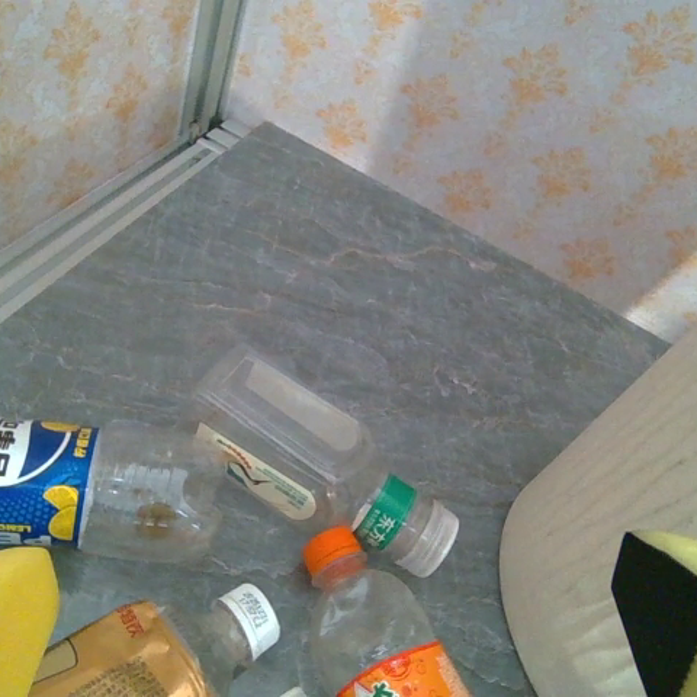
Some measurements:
[request] To end up at the Pepsi bottle at <124, 490>, should the orange cap at <337, 543> be nudged left or right?
[reply] left
[request] how far and which way, in camera directions (left/right, up/down, forward/back), is the orange-capped bottle at <376, 646> from the orange cap at <337, 543>?
[reply] right by 1.7 centimetres / down by 3.4 centimetres / back by 4.0 centimetres
[request] On the screen, to get to the orange-capped bottle at <376, 646>, which vertical direction does the Pepsi bottle at <124, 490> need to take?
[reply] down
